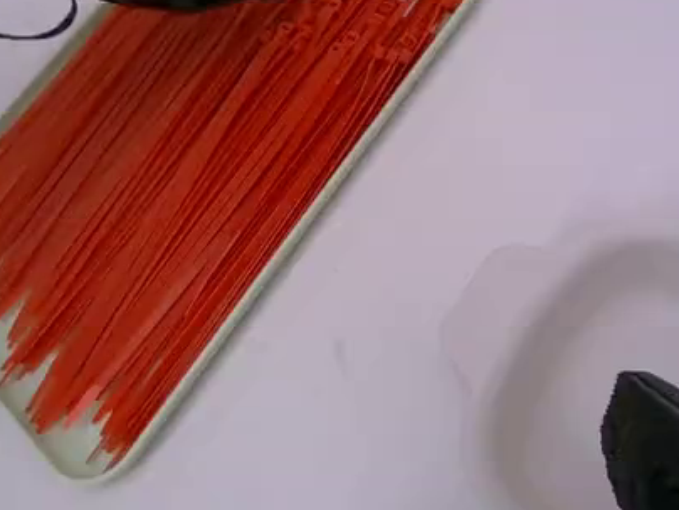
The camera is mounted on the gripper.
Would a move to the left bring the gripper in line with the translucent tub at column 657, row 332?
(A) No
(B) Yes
A
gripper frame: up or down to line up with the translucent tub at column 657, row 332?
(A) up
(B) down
B
